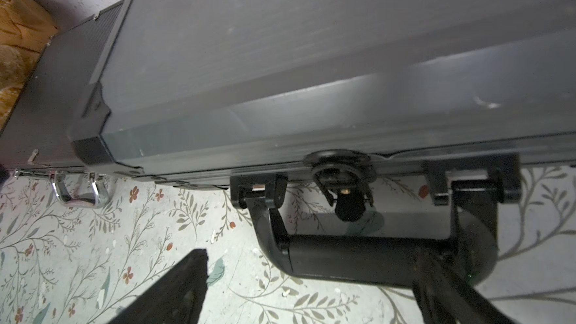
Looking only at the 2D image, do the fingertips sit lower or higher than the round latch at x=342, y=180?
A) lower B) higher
A

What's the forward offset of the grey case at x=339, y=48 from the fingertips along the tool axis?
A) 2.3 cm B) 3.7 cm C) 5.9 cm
A

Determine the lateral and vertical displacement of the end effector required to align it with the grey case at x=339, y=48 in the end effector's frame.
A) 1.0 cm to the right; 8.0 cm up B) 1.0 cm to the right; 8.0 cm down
A

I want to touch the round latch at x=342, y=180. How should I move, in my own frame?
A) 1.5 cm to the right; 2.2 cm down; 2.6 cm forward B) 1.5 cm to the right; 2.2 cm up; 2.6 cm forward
B

